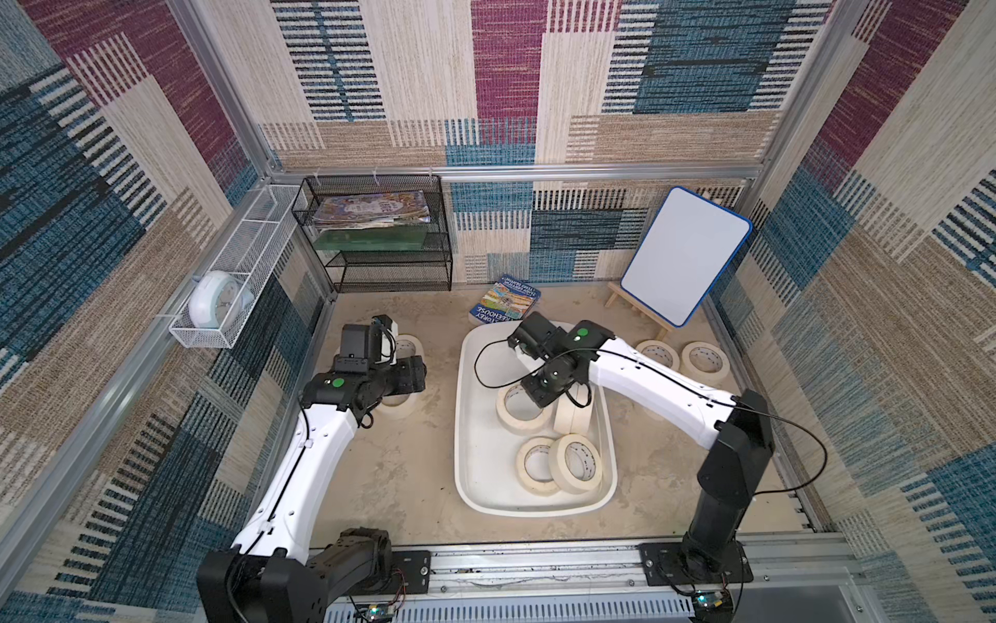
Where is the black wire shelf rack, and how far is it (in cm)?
(406, 248), 95.5 cm
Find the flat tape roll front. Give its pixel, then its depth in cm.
(536, 486), 81.9 cm
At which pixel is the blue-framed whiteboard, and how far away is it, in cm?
(690, 239), 86.7 cm
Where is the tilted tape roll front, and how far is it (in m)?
(575, 464), 0.875 m
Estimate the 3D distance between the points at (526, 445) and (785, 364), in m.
0.645
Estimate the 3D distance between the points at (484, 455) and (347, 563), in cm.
37.1
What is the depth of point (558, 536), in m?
0.789
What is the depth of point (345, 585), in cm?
55.0
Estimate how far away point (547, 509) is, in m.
0.819
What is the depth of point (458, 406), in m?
0.876
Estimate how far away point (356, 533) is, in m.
0.660
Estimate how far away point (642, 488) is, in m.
0.851
